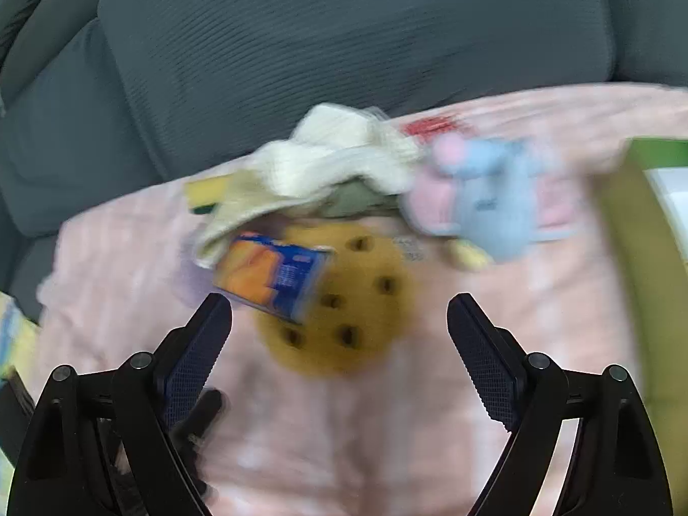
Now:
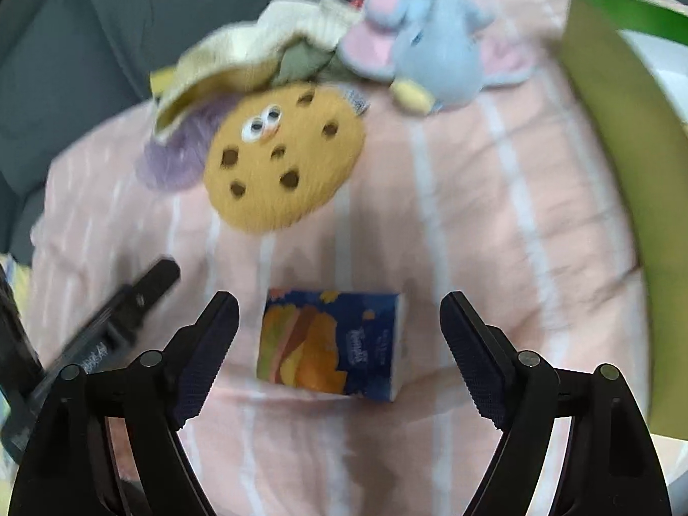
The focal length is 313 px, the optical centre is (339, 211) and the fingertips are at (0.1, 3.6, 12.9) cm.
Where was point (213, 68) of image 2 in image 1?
[265, 207]
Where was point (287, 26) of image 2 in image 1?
[343, 166]
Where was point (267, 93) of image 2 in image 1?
[316, 225]
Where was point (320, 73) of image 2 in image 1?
[370, 209]
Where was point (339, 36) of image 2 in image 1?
[399, 181]
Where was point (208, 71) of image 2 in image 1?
[260, 210]
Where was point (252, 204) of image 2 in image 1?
[309, 353]
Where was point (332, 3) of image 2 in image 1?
[388, 132]
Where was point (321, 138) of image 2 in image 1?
[377, 293]
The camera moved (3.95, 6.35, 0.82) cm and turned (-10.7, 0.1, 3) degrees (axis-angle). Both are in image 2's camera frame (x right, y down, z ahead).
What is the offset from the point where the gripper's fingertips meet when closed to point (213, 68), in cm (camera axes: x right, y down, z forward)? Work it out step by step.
Same point in image 1: (265, 207)
Lens distortion: too large to triangulate
Depth ~ 19.5 cm
Right of the camera ~ -9.1 cm
Down from the camera ~ -10.3 cm
Offset = (right, down, depth) - fingertips = (-9.1, -10.3, 19.5) - (0.1, 3.6, 12.9) = (-9.2, -13.9, 6.6) cm
Between the fingers? no
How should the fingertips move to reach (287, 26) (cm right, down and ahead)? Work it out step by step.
Same point in image 1: (343, 166)
Lens distortion: too large to triangulate
Depth ~ 20.1 cm
Right of the camera ~ -3.9 cm
Down from the camera ~ -13.8 cm
Offset = (right, down, depth) - fingertips = (-3.9, -13.8, 20.1) - (0.1, 3.6, 12.9) = (-4.0, -17.4, 7.2) cm
Between the fingers? no
